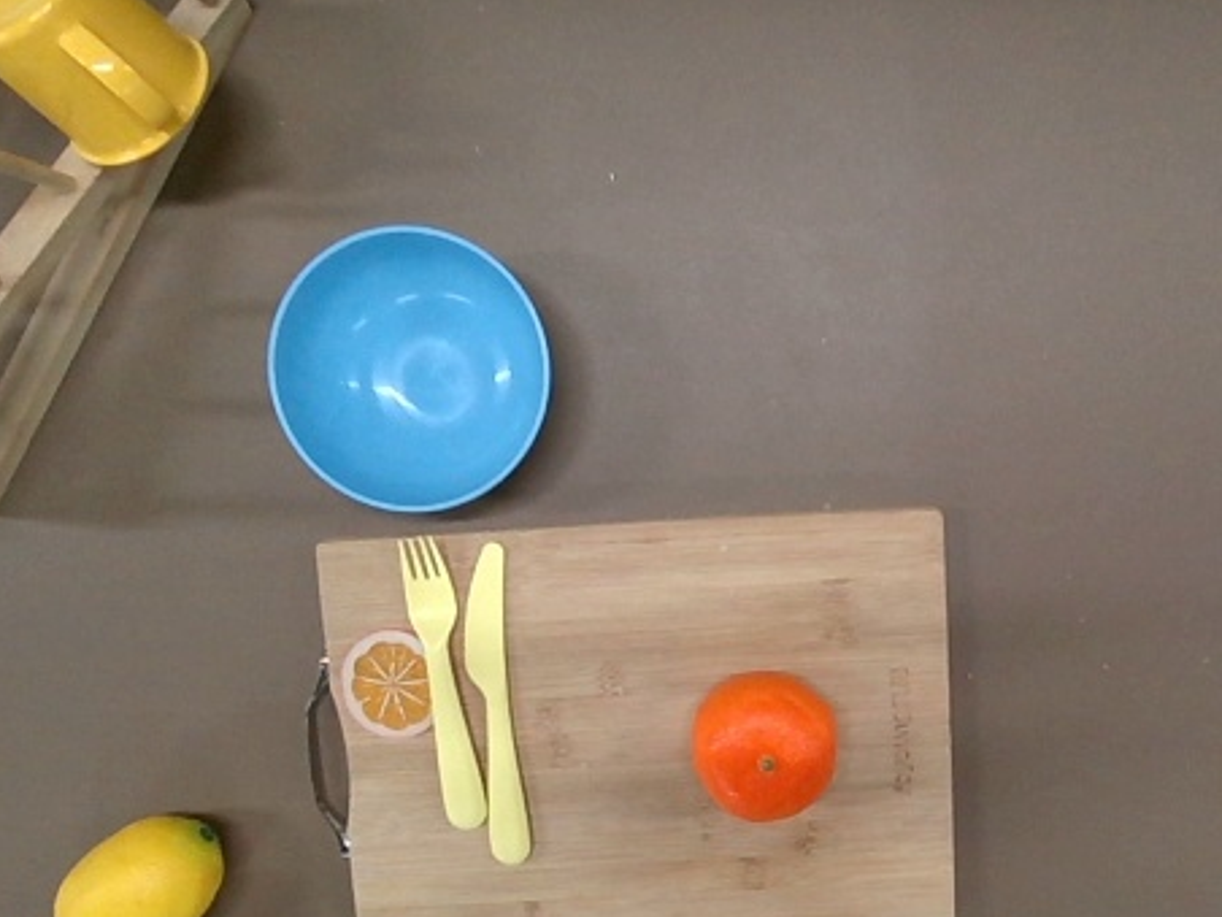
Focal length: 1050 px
[request] Give your best guess for how wide the orange near [761, 729] is. In mm, please.
[reply] Around 70 mm
[request] For this image, determine the depth of the plate near [412, 371]. In mm, please.
[reply] Around 536 mm
[request] Wider than 80 mm? I mean the plate near [412, 371]. True or false?
[reply] True
